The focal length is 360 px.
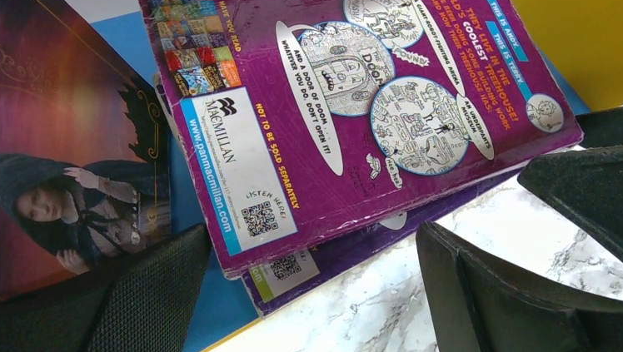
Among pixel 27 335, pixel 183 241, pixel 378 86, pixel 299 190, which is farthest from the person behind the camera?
pixel 378 86

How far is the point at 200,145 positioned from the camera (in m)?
0.147

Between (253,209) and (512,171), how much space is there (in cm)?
14.0

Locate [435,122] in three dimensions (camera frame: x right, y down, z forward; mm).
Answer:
(60, -26, 171)

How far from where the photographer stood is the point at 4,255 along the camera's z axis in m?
0.100

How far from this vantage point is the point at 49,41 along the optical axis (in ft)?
0.443

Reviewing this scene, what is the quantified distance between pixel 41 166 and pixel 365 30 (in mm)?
145

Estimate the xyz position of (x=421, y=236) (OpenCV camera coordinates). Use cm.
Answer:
(4.4, 2.4, 14.2)

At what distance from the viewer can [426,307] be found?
0.324 m

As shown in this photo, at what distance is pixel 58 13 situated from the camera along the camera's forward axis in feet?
0.467

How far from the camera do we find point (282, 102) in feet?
0.523

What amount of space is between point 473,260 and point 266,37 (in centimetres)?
12.9

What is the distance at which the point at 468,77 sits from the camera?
0.599 ft

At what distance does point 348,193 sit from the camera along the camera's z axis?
0.503 ft

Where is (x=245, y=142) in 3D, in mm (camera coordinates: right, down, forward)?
(-27, -14, 151)

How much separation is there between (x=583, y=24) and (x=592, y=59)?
2.5cm

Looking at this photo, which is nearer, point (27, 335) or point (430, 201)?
point (27, 335)

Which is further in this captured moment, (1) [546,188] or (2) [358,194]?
(2) [358,194]

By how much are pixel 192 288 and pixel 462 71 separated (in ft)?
0.532

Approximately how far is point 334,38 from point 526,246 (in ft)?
1.036

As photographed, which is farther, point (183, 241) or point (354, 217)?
point (354, 217)

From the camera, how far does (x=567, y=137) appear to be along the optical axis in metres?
0.184

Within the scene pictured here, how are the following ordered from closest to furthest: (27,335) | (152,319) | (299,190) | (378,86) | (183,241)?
(27,335), (152,319), (183,241), (299,190), (378,86)
